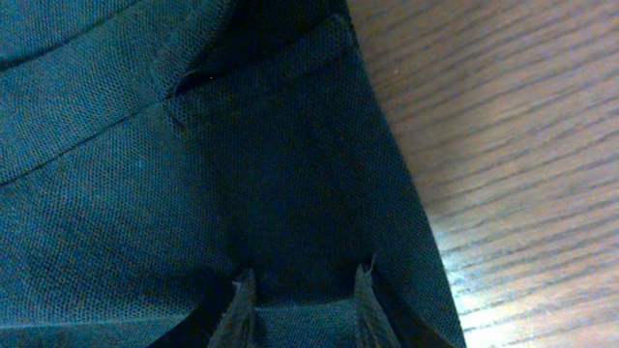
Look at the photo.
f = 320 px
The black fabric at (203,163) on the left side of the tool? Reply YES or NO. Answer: YES.
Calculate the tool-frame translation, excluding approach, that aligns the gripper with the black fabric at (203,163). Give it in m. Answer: left 0.028, up 0.037
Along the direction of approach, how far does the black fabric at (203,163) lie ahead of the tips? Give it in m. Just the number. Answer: 0.008
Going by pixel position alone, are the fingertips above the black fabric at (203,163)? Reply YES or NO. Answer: NO.
